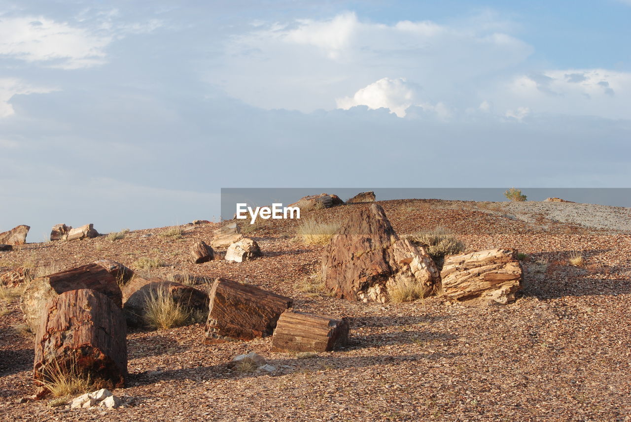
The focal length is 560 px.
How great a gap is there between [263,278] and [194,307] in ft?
8.12

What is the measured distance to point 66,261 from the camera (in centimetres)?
1523

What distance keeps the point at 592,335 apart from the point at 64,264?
41.4 ft

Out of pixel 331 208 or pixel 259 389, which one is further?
pixel 331 208

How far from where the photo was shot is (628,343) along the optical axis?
740cm

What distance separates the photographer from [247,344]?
759 cm

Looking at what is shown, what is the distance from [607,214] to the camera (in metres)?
20.2

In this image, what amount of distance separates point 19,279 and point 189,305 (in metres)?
5.22

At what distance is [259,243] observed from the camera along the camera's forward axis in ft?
50.0

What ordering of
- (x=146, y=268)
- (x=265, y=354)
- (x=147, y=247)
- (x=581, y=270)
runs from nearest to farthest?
(x=265, y=354)
(x=581, y=270)
(x=146, y=268)
(x=147, y=247)

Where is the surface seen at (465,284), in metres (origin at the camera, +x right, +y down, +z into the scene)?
(2.44, 1.20, 9.12)

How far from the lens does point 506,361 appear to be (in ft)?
21.4

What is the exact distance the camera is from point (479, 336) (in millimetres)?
7555

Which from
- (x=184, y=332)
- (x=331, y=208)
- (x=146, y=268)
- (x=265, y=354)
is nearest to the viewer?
(x=265, y=354)

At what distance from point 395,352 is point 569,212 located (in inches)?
586

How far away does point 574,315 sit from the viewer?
853 centimetres

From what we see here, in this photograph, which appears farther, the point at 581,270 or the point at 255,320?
the point at 581,270

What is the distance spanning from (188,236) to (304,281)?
7.98 metres

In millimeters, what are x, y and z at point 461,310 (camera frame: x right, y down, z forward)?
(2316, 1578, 8867)

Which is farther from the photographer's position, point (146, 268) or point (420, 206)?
point (420, 206)

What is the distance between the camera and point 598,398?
5371 millimetres

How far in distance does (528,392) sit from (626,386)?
1.22m

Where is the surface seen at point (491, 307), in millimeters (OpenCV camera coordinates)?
(2799, 1531, 8914)
